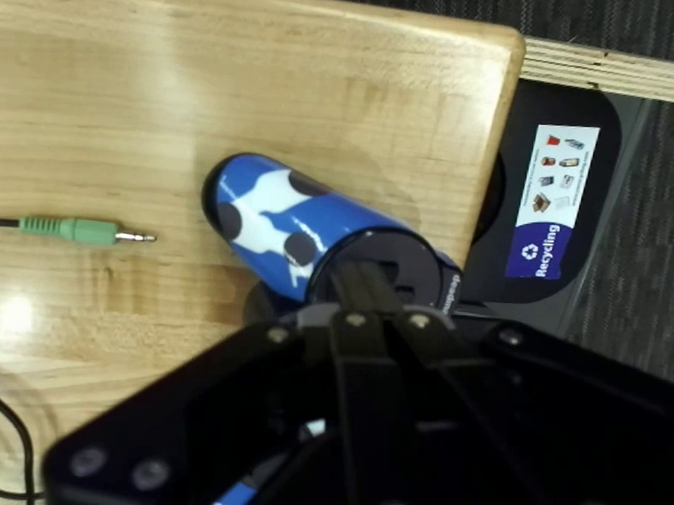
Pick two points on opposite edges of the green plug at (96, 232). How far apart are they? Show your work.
True size ≈ 5.1 cm
Endpoints: (19, 224), (155, 239)
Size in pixels = √((155 - 19)² + (239 - 224)²) = 137 px
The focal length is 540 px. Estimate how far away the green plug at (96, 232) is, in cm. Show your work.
Depth = focal length × true size / size in pixels = 540 × 5.1 / 137 = 20.1 cm
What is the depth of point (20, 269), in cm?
22.1
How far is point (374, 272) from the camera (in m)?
0.155
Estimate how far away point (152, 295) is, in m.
0.227
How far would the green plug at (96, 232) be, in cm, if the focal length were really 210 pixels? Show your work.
Depth = focal length × true size / size in pixels = 210 × 5.1 / 137 = 7.8 cm
